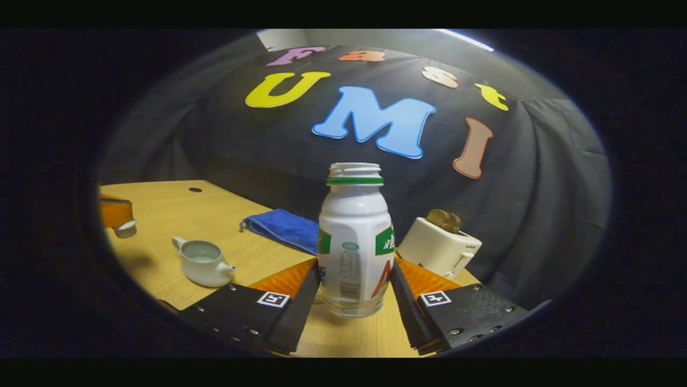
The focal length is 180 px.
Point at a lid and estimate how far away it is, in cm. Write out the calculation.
Position in the image: (358, 173)
Edge pixels: (329, 173), (379, 174)
Span in pixels = √((379 - 329)² + (174 - 173)²) = 50 px
True span ≈ 3.2 cm
Depth = focal length · true span / span in pixels = 180 · 3.2 / 50 = 11.5 cm
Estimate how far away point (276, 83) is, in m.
0.524
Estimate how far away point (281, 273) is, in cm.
11.3
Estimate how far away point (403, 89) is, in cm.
47.5
